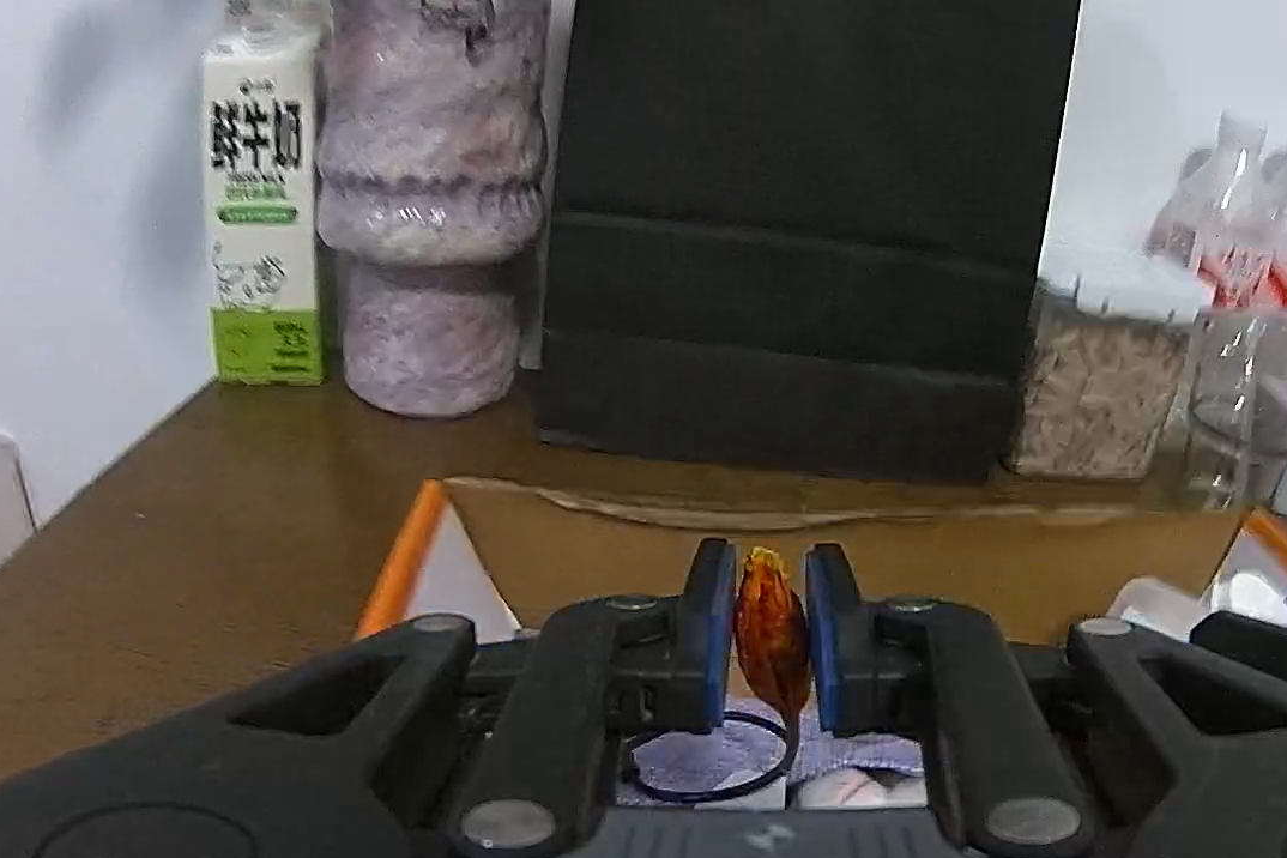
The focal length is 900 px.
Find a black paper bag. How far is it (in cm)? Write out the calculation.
Location: (817, 164)
Edge pixels: (559, 128), (1050, 198)
Apparent size = √((1050 - 559)² + (198 - 128)²) = 496 px
Actual size ≈ 25.1 cm
Distance from the camera = focal length × actual size / apparent size = 900 × 25.1 / 496 = 45.5 cm
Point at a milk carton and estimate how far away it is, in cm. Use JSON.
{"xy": [263, 212], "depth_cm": 45.5}
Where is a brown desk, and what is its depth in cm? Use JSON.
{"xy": [182, 536], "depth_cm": 33.9}
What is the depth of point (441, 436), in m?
0.469
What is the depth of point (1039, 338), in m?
0.475
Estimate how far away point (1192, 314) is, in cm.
45.9
